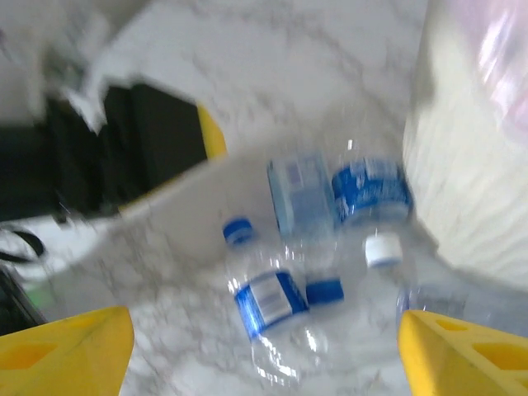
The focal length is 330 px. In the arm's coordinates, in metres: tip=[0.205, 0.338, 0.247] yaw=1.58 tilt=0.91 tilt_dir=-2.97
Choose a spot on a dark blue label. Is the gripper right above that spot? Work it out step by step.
Dark blue label: pixel (270, 299)
Where the gripper would land: (319, 351)
Error right in the picture ≈ -0.034 m
Error up in the picture ≈ 0.038 m
Picture right, in the arm's axes = (cos(yaw), sin(yaw)) = (cos(1.58), sin(1.58)) = (-0.009, 1.000)
Picture up, in the arm's axes = (-sin(yaw), cos(yaw)) = (-1.000, -0.009)
Move = error right × picture right + error up × picture up = -0.034 × (-0.009, 1.000) + 0.038 × (-1.000, -0.009) = (-0.038, -0.034) m
Goal = tip + move = (0.205, 0.338) + (-0.038, -0.034) = (0.167, 0.304) m
Length of the move = √((-0.038)² + (-0.034)²) = 0.051 m
Lined up (within 0.02 m)? 0.051 ≥ 0.02, so no
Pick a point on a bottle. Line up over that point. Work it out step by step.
Bottle: pixel (289, 344)
Where the gripper would land: (319, 351)
Error right in the picture ≈ -0.028 m
Error up in the picture ≈ 0.006 m
Picture right, in the arm's axes = (cos(yaw), sin(yaw)) = (cos(1.58), sin(1.58)) = (-0.009, 1.000)
Picture up, in the arm's axes = (-sin(yaw), cos(yaw)) = (-1.000, -0.009)
Move = error right × picture right + error up × picture up = -0.028 × (-0.009, 1.000) + 0.006 × (-1.000, -0.009) = (-0.006, -0.028) m
Goal = tip + move = (0.205, 0.338) + (-0.006, -0.028) = (0.199, 0.310) m
Length of the move = √((-0.006)² + (-0.028)²) = 0.029 m
Lined up before moving (within 0.02 m)? 0.029 ≥ 0.02, so no
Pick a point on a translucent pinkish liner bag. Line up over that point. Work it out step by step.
Translucent pinkish liner bag: pixel (493, 24)
Where the gripper would land: (319, 351)
Error right in the picture ≈ 0.081 m
Error up in the picture ≈ 0.092 m
Picture right, in the arm's axes = (cos(yaw), sin(yaw)) = (cos(1.58), sin(1.58)) = (-0.009, 1.000)
Picture up, in the arm's axes = (-sin(yaw), cos(yaw)) = (-1.000, -0.009)
Move = error right × picture right + error up × picture up = 0.081 × (-0.009, 1.000) + 0.092 × (-1.000, -0.009) = (-0.093, 0.080) m
Goal = tip + move = (0.205, 0.338) + (-0.093, 0.080) = (0.112, 0.418) m
Length of the move = √((-0.093)² + 0.080²) = 0.123 m
Lined up before moving (within 0.02 m)? 0.123 ≥ 0.02, so no
